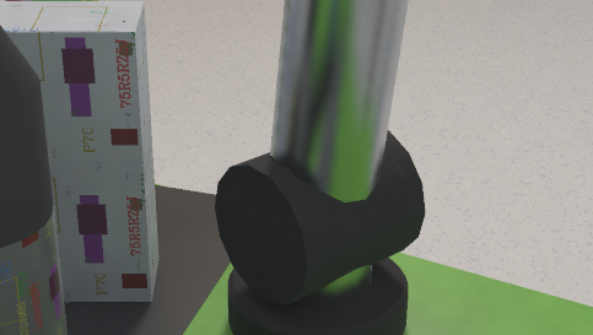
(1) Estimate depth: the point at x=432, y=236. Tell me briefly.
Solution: Estimated at 218 cm.
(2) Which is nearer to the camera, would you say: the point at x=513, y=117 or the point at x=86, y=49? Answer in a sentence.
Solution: The point at x=86, y=49 is closer to the camera.
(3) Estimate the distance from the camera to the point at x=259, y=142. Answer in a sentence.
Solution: The camera is 253 cm from the point at x=259, y=142.
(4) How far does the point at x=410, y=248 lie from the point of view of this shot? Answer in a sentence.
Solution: The depth is 214 cm.
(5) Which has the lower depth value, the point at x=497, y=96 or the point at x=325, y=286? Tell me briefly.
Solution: Closer: the point at x=325, y=286
